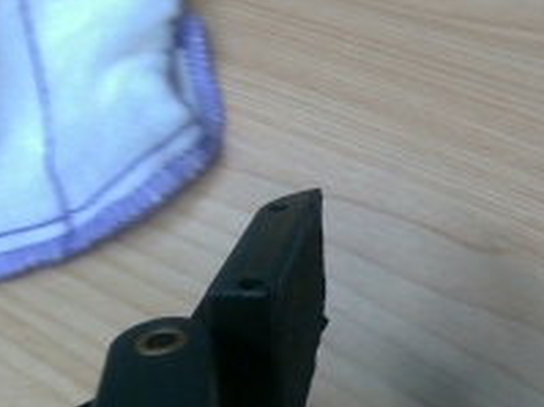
Estimate the distance from the camera to the surface at <515, 211>. In cm, please. 14.9 centimetres.
For this image, determine the depth of the surface at <247, 206>. In cm, please. 16.3 centimetres.
depth from camera for the surface at <39, 225>
In cm, please. 16.6 centimetres.
The surface at <446, 397> and the surface at <408, 94>: which of them is farther from the lens? The surface at <408, 94>.
Please report the distance between the lens and the surface at <345, 102>. In cm, please. 17.9 centimetres.
